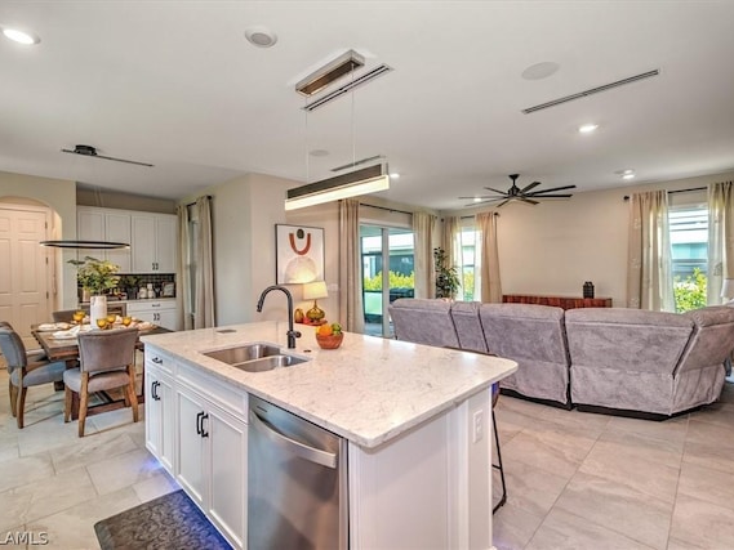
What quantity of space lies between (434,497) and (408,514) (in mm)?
162

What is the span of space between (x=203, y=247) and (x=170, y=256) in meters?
1.34

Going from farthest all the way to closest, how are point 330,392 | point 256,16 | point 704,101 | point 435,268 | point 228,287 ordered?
point 435,268 → point 228,287 → point 704,101 → point 256,16 → point 330,392

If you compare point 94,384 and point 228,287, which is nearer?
point 94,384

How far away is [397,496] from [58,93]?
3.48 meters

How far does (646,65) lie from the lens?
2412mm

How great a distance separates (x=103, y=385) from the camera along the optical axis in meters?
3.19

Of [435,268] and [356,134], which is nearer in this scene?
[356,134]

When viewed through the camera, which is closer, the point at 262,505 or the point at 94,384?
the point at 262,505

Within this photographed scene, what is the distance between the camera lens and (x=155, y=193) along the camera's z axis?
629cm

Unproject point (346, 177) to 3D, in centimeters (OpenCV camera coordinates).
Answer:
(-13, -62, 233)

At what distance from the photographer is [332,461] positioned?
4.08 ft

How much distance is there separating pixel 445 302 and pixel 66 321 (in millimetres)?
4499

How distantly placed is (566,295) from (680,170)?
2.54 metres

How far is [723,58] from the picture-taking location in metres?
2.34

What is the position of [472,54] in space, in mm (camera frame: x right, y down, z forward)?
(659, -1372, 2282)

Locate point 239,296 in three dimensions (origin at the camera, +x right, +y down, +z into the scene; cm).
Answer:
(-178, 31, 514)

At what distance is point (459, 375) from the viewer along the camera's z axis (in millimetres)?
1698

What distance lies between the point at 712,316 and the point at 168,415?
423 cm

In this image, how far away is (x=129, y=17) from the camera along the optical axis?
191 centimetres

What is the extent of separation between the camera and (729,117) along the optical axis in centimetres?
331

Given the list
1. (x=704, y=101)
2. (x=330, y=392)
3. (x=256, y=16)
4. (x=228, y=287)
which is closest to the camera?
(x=330, y=392)

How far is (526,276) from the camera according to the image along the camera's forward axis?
721 centimetres
